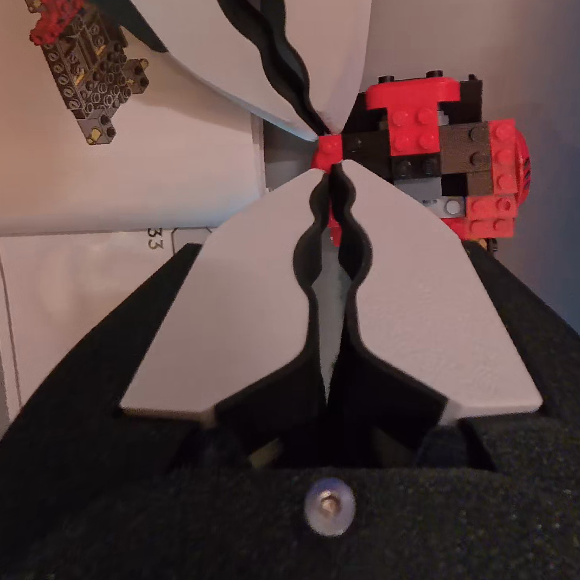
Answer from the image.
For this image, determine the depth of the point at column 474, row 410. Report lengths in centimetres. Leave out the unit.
6.5
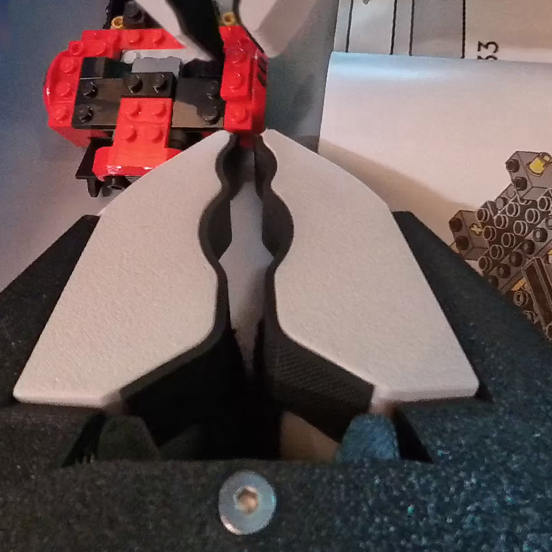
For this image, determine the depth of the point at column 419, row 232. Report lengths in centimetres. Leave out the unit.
9.2
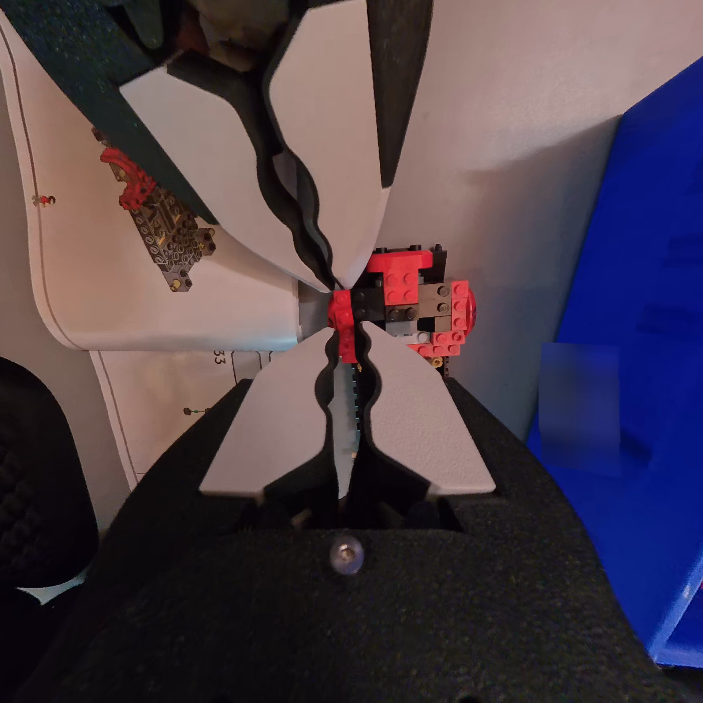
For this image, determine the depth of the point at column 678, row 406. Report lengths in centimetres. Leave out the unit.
9.4
